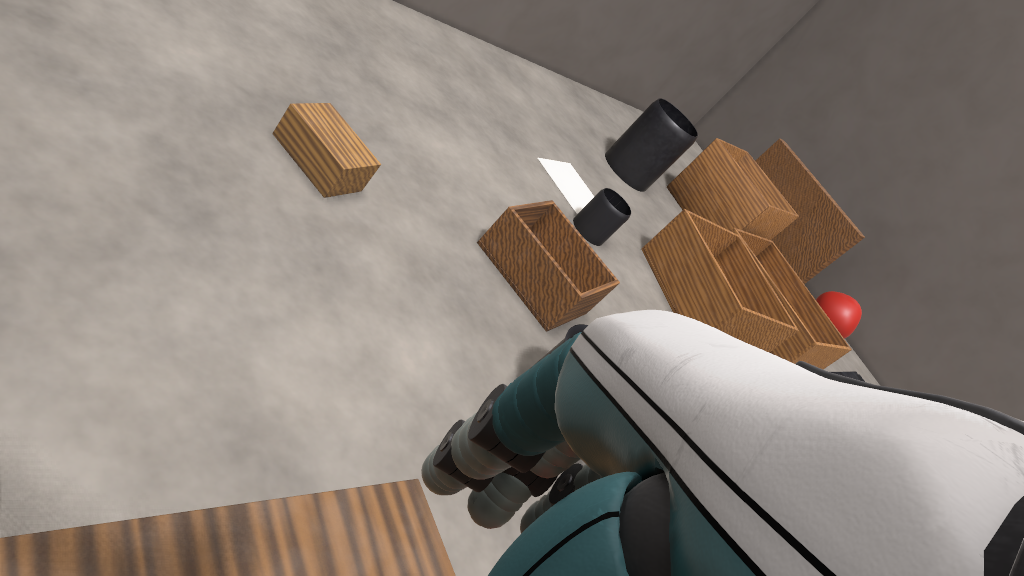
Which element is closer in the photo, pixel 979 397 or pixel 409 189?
pixel 409 189

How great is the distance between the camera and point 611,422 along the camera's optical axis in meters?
0.108

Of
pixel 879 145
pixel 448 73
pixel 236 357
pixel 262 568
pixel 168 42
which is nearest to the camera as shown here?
pixel 262 568

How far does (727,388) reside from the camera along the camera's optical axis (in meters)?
0.090

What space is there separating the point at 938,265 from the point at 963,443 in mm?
5124

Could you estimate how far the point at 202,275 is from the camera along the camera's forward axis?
181.1 centimetres

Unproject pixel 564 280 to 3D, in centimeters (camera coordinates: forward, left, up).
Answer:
(254.8, -18.1, 2.6)

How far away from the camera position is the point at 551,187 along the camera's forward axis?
3457 mm

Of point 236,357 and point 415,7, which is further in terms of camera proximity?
point 415,7

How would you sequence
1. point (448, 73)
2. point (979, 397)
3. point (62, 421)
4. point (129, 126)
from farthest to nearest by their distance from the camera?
1. point (979, 397)
2. point (448, 73)
3. point (129, 126)
4. point (62, 421)

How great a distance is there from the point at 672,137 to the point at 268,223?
249.9cm

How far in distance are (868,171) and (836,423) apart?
5335 mm

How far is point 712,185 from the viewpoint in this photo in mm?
4318

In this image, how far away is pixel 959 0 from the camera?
453.6 centimetres

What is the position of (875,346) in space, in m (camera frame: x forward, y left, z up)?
(4.717, -2.316, -0.373)

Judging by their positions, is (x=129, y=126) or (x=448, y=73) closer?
(x=129, y=126)

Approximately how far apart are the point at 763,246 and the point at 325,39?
8.858 ft

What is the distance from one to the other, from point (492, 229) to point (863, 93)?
343.2 centimetres

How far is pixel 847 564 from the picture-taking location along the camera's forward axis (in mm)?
61

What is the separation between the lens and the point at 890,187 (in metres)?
4.727

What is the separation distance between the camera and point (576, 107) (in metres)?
4.439

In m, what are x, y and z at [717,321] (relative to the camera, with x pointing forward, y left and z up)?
(3.212, -0.891, -0.145)

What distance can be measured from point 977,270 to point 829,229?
0.848 m
